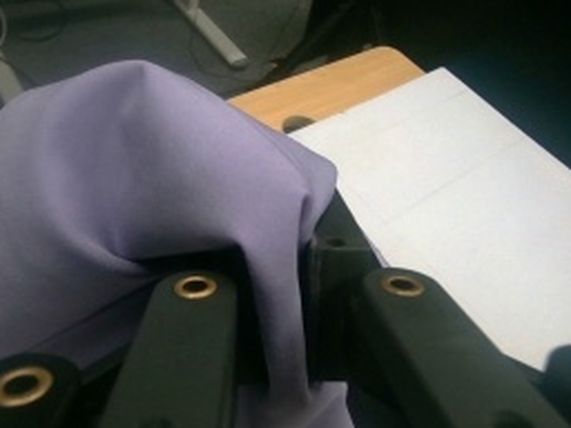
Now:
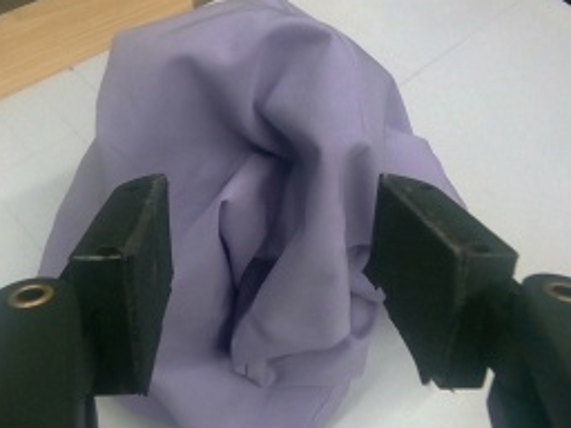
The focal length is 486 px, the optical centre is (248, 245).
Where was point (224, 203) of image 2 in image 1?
hidden
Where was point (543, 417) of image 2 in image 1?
on the gripper
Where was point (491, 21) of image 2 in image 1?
[489, 159]
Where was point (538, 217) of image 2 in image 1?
[509, 300]
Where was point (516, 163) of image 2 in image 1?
[497, 263]
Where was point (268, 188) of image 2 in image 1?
hidden
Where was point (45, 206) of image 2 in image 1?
hidden
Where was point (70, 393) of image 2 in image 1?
on the gripper
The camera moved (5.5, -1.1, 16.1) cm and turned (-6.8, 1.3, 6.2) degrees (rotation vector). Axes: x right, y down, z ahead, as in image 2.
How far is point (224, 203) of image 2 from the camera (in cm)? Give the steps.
Same point in image 1: hidden, so can't triangulate
Depth by eye: about 16.6 cm
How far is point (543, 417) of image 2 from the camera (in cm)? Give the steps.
Same point in image 1: it moves with the camera, so can't triangulate
Depth by eye: about 6.8 cm
